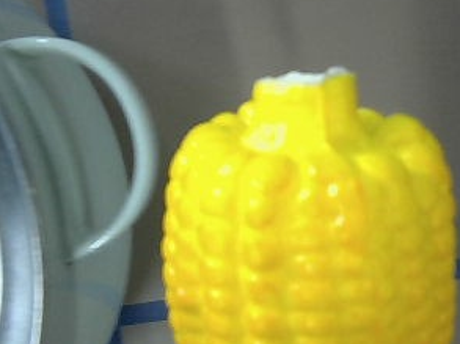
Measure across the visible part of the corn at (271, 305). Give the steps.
Actual size ≈ 4.6 cm
Endpoints: (168, 305), (452, 305)
Size in the image = 452 − 168 = 284 px
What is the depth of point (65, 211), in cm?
22.7
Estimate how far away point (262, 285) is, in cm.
10.8
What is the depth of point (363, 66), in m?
0.343
